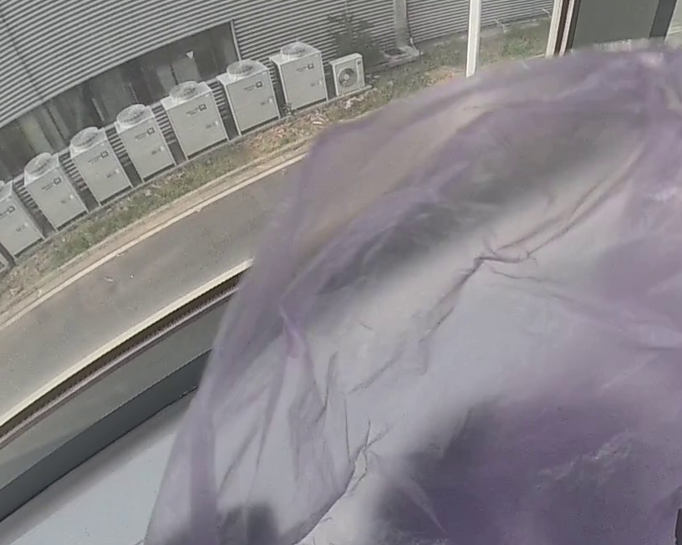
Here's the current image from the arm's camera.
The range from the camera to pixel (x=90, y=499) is 50 cm.
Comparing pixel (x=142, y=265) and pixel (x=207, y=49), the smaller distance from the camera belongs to pixel (x=207, y=49).
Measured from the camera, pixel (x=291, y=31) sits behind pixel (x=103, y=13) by 10 cm.
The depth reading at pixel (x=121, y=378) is 54 cm.
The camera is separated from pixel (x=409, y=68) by 55 cm.
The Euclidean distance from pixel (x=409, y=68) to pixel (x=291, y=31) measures 18 cm.
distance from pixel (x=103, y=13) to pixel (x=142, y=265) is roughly 28 cm
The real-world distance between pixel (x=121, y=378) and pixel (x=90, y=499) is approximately 16 cm.
